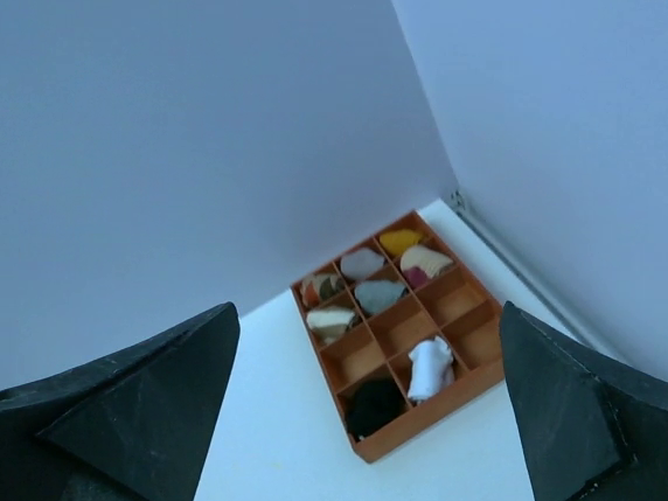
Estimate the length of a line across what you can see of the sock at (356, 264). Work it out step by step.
True size ~ 6.9 cm
Edges: (342, 272), (379, 254)
Size in the image = sqrt((379 - 342)**2 + (272 - 254)**2) = 41 px
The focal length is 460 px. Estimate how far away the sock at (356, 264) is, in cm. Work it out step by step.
Depth = focal length * true size / size in the image = 460 * 6.9 / 41 = 77.4 cm
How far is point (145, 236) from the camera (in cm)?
72.0
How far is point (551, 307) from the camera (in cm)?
65.0
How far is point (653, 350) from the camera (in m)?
0.505
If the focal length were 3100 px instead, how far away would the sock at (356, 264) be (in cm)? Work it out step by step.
Depth = focal length * true size / size in the image = 3100 * 6.9 / 41 = 521.7 cm
